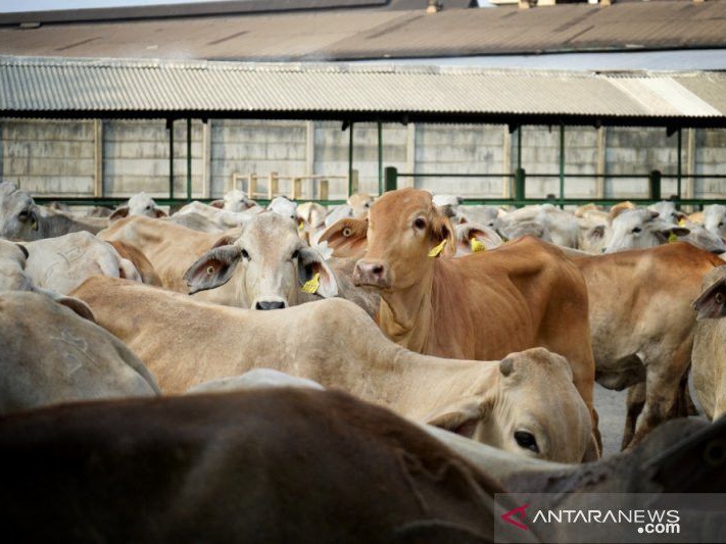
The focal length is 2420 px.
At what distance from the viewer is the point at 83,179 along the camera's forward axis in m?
61.6

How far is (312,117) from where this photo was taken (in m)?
49.4

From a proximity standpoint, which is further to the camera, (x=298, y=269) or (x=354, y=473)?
(x=298, y=269)

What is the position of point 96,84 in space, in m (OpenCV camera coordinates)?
(-5.46, -3.85, 49.57)

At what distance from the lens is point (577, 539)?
4.32m

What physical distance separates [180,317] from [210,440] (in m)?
5.68

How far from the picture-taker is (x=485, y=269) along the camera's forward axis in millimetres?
13834

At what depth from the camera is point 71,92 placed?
157 ft

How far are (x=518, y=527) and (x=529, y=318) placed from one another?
9883mm

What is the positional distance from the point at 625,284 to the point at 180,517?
15380 millimetres

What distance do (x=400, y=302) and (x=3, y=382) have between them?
240 inches

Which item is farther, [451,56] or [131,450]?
[451,56]

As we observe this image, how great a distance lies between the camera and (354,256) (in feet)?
48.2

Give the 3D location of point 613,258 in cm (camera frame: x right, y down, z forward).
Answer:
(199, -11, 1922)

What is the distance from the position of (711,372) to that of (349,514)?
10050 millimetres

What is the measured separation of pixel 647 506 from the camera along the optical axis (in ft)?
13.5

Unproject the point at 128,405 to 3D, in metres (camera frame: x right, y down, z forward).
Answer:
(-0.36, 0.20, 3.71)

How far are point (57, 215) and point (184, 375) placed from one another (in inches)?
720

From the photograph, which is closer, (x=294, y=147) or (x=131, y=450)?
(x=131, y=450)

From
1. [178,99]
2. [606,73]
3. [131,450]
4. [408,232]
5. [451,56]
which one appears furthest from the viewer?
[451,56]

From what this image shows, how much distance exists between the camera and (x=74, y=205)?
4913cm

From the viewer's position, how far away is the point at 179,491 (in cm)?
356

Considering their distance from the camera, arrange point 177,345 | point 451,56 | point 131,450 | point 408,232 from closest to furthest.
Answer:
point 131,450, point 177,345, point 408,232, point 451,56
